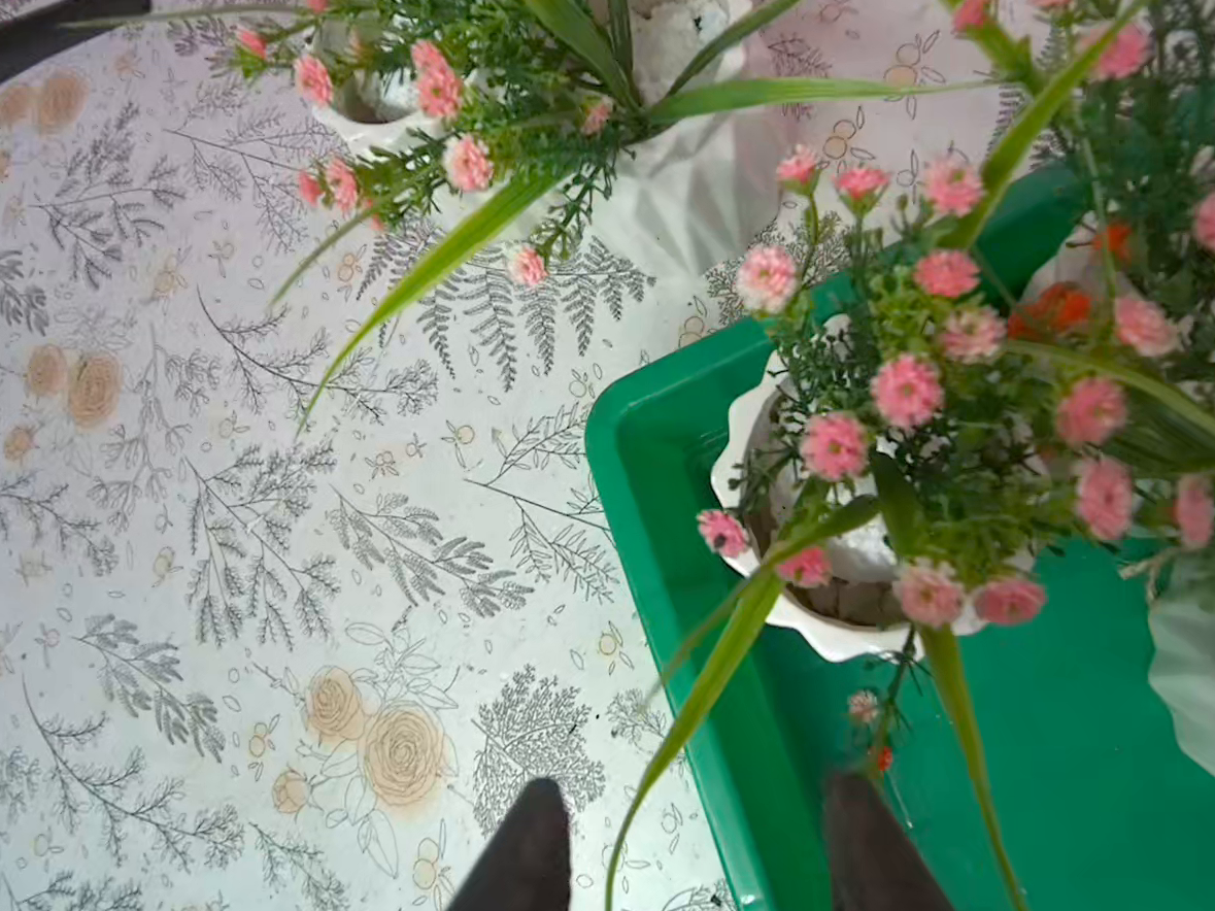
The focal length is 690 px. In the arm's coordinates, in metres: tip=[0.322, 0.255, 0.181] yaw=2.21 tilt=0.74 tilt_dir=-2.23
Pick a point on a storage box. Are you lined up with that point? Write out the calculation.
Storage box: pixel (1106, 785)
Where the gripper would land if it went straight down: (804, 696)
Error right in the picture ≈ 0.096 m
Error up in the picture ≈ -0.023 m
Picture right, in the arm's axes = (cos(yaw), sin(yaw)) = (cos(2.21), sin(2.21)) = (-0.597, 0.803)
Picture up, in the arm's axes = (-sin(yaw), cos(yaw)) = (-0.803, -0.597)
Move = error right × picture right + error up × picture up = 0.096 × (-0.597, 0.803) + (-0.023) × (-0.803, -0.597) = (-0.039, 0.091) m
Target = tip + move = (0.322, 0.255) + (-0.039, 0.091) = (0.283, 0.346) m
Distance to move = √((-0.039)² + 0.091²) = 0.099 m
Lined up (within 0.02 m)? 0.099 ≥ 0.02, so no
